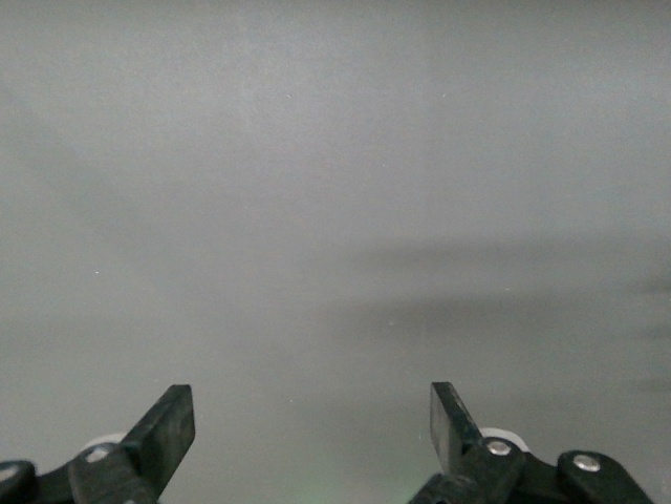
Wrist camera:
Q1. If you measured straight from the spot at (294, 265) to the spot at (18, 483) with a ruler, what would you get? [millimetres]
A1. Around 438 mm

Q2. Please tell me the depth of the spot at (294, 265) as seen from the camera. [millimetres]
A2. Around 529 mm

Q3. Check the photo: how much farther is the spot at (547, 87) than the spot at (18, 483)? [millimetres]
A3. Around 375 mm

Q4. What depth does the camera see the spot at (425, 99) at? [millimetres]
A4. Around 476 mm

Q5. distance from camera to the spot at (391, 183)? [millimetres]
A5. Around 500 mm

Q6. Tell me the distance between the camera and the spot at (511, 86). [millimetres]
A6. Around 470 mm

